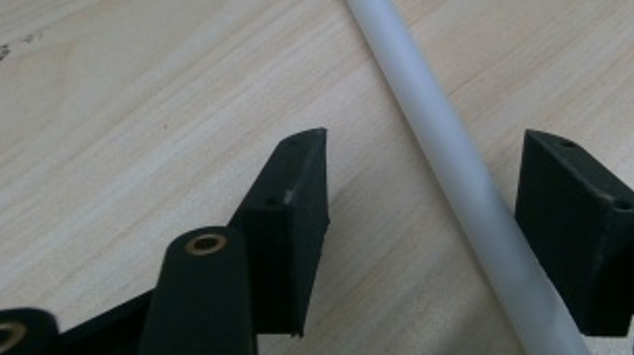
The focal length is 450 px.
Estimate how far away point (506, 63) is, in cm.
13.2
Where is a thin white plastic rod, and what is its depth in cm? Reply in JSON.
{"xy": [545, 326], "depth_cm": 8.3}
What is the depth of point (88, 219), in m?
0.11
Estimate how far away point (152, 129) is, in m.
0.12
